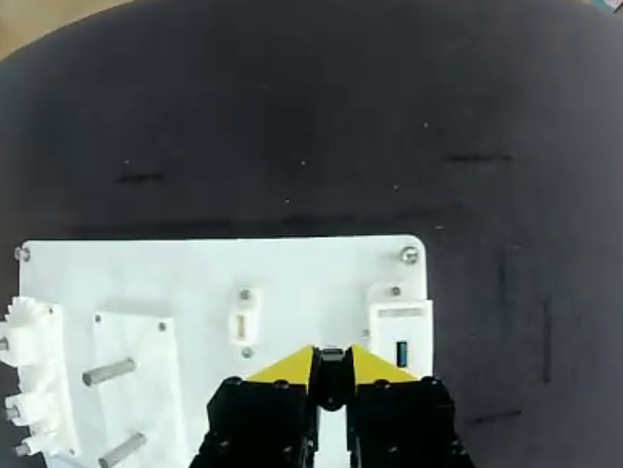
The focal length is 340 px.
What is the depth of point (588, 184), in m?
0.193
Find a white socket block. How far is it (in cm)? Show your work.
Position in the image: (399, 318)
Edge pixels: (368, 338), (433, 338)
Size in the image = 433 - 368 = 65 px
Actual size ≈ 3.0 cm
Depth = focal length × actual size / size in the image = 340 × 3.0 / 65 = 15.7 cm
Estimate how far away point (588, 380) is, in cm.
17.3
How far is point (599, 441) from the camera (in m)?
0.164
